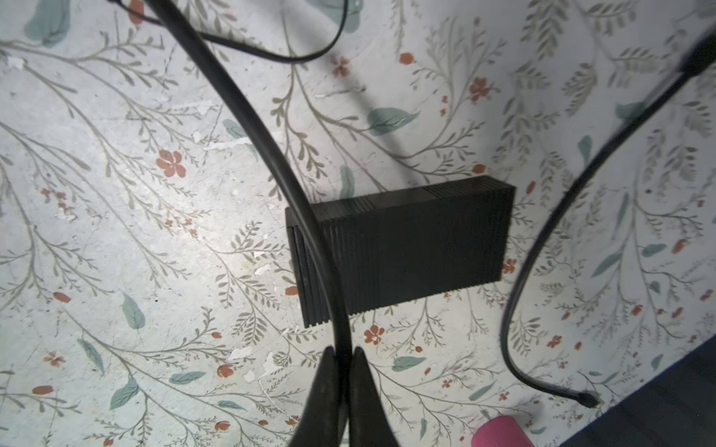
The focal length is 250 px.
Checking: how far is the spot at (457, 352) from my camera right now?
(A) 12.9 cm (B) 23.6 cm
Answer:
B
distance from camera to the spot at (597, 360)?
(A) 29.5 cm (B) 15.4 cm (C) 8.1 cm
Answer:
A
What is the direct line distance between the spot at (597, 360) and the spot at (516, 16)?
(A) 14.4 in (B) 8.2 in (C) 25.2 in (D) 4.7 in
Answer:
A
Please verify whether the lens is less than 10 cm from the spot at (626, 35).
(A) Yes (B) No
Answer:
B
